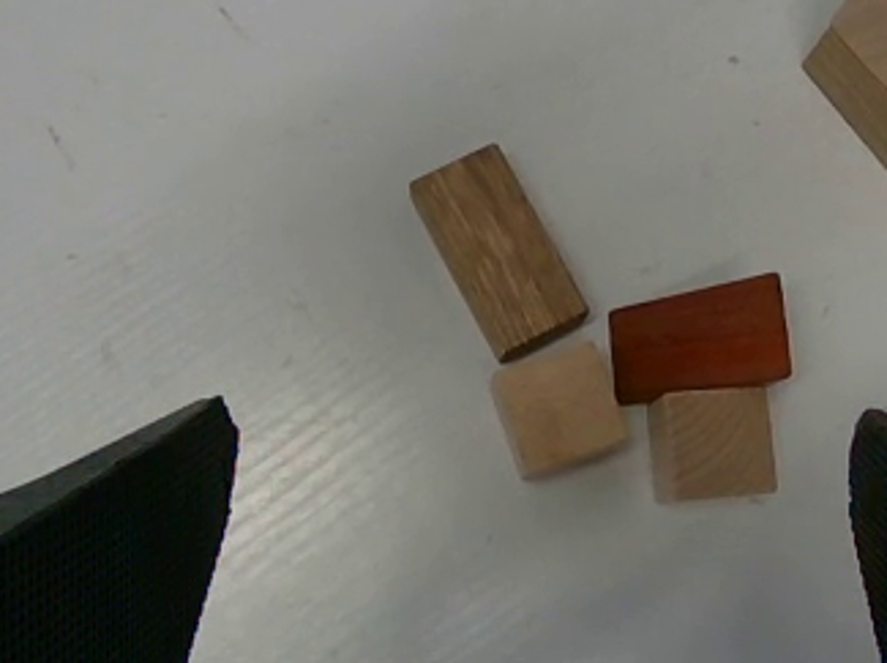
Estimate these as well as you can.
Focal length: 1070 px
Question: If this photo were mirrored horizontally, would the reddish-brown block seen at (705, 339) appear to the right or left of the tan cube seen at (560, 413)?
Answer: left

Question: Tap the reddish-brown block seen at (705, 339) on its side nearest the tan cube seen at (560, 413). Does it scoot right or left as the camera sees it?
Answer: right

